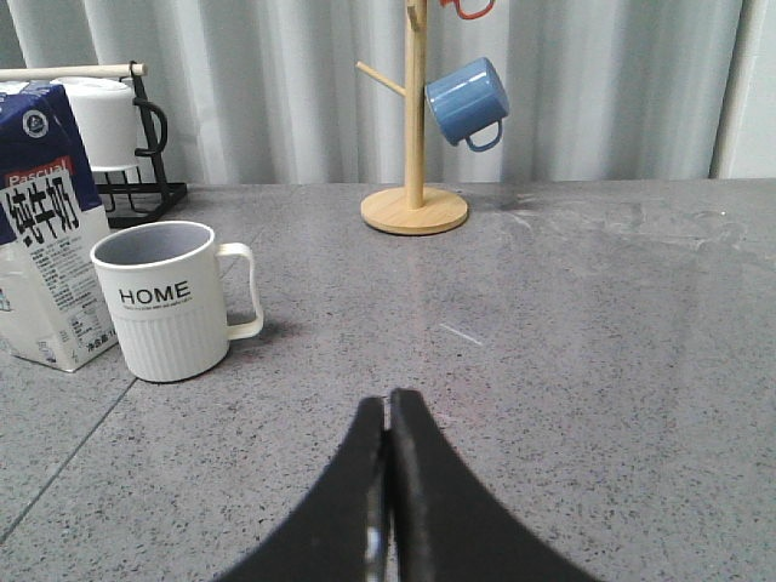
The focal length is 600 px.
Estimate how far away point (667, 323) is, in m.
0.472
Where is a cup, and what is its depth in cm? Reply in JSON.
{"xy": [158, 267], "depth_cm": 39.1}
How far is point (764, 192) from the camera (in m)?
0.714
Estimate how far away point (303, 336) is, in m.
0.482
